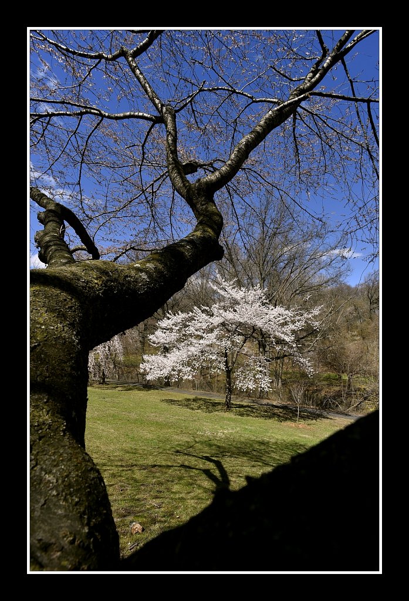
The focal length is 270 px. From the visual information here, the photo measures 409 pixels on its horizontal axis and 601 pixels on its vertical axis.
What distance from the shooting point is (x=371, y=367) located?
14.9 meters

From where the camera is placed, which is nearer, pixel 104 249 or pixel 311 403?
pixel 104 249

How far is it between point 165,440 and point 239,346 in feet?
29.3

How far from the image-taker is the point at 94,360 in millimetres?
19906

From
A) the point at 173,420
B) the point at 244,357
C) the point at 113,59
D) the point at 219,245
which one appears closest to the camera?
the point at 219,245

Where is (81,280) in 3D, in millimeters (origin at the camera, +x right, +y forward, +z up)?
(-578, 1289, 92)

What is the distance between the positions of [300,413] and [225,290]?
26.2 ft

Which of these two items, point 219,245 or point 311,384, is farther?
point 311,384

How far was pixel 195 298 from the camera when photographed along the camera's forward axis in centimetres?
1925

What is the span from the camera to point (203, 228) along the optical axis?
226 centimetres

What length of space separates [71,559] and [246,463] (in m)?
6.60

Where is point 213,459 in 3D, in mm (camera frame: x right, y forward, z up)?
(221, 6465, -3735)

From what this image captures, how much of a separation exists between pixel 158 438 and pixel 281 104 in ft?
27.0

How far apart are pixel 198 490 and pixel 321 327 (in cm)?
1420

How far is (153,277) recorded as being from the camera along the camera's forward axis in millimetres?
1579

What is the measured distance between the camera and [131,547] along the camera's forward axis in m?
2.96

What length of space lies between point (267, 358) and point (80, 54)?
14339mm

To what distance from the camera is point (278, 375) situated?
17375mm

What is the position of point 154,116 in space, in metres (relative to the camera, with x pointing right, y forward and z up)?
(-0.59, 3.25, 2.18)

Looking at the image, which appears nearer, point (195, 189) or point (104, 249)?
point (195, 189)

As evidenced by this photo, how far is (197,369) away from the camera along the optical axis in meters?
17.2

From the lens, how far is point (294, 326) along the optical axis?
14.1 m

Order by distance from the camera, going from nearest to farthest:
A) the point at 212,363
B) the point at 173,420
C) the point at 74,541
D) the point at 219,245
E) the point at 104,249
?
the point at 74,541, the point at 219,245, the point at 104,249, the point at 173,420, the point at 212,363
